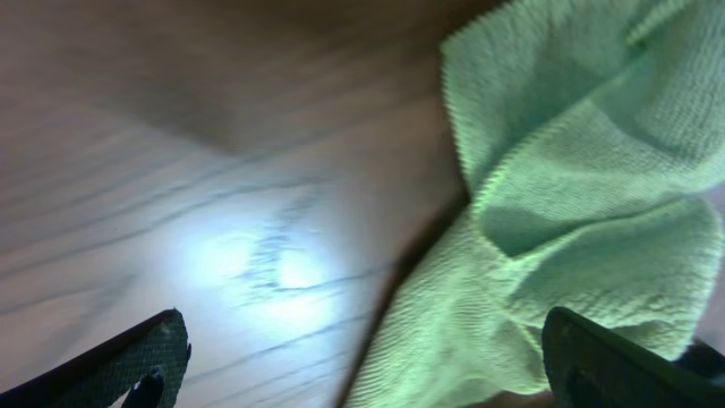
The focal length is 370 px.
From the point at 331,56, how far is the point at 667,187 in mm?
149

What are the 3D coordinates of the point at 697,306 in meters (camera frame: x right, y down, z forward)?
(0.131, 0.040, 0.141)

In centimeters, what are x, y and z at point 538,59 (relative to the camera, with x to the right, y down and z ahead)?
(7.3, -5.8, 14.9)

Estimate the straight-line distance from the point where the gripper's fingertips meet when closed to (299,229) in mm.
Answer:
71

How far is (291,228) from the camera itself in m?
0.156

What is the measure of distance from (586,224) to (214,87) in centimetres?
16.4

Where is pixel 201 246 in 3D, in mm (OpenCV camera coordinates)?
(-66, 18, 152)

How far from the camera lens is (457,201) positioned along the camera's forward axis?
167mm

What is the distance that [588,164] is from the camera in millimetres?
152

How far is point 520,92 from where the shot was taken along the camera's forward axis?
152 mm

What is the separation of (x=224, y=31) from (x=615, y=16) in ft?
0.497

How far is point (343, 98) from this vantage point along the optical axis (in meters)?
0.141

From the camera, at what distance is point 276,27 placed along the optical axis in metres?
0.128

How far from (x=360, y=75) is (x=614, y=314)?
139 mm

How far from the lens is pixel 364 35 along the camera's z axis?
0.134 meters

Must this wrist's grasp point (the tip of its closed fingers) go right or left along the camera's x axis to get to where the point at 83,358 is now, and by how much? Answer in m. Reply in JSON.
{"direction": "left", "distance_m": 0.049}

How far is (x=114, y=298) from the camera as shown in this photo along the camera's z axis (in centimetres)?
15.3

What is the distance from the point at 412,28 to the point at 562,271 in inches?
4.71

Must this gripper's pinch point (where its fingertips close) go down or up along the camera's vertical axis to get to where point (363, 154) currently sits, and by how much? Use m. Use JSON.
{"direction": "up", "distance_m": 0.054}

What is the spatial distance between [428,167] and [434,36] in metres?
0.051

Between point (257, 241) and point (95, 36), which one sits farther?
point (257, 241)

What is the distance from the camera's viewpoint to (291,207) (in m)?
0.153

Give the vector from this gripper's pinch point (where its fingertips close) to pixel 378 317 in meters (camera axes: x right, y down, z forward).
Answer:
(0.010, 0.022, 0.088)

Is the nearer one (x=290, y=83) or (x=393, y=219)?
(x=290, y=83)
